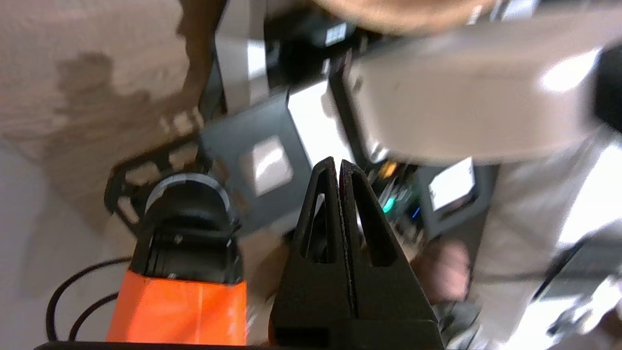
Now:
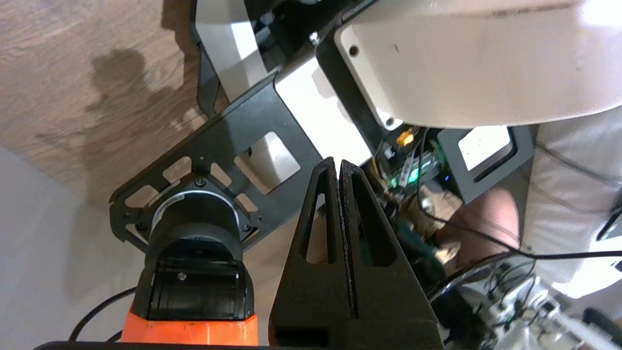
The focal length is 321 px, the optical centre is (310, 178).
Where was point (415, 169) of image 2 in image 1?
[390, 200]
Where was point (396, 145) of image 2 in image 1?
[377, 177]
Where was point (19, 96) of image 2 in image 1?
[12, 63]
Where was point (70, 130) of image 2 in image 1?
[56, 108]
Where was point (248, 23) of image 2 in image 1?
[262, 46]
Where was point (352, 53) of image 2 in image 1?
[355, 87]
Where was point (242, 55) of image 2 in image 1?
[250, 72]
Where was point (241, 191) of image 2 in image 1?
[235, 187]
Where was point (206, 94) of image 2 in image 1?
[208, 100]
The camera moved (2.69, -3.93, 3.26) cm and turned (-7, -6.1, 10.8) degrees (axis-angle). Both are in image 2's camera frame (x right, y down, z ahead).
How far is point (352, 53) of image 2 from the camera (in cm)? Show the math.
Same point in image 1: (355, 87)
Lens distortion: small
Corrected for the turn = (355, 87) rotated by (7, 6.1, -10.8) degrees = (370, 30)
Shift in y = 30 - 53 = -23 px
Pixels from centre = 30 - 178 = -148 px
Depth = (focal length * move down - pixels from centre * move ahead) / shift = (321 * (-3.93) - (-148) * 3.26) / (-23) = (-1261.53 - (-482.48)) / (-23) = -779.05 / (-23) = 33.9 cm
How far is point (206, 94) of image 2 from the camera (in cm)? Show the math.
Same point in image 1: (208, 100)
Lens distortion: small
Corrected for the turn = (208, 100) rotated by (7, 6.1, -10.8) degrees = (225, 78)
Shift in x = 225 - 206 = 19 px
Pixels from centre = 225 - 310 = -85 px
Depth = (focal length * move right - pixels from centre * move ahead) / shift = (321 * 2.69 - (-85) * 3.26) / 19 = (863.49 - (-277.1)) / 19 = 1140.59 / 19 = 60.0 cm
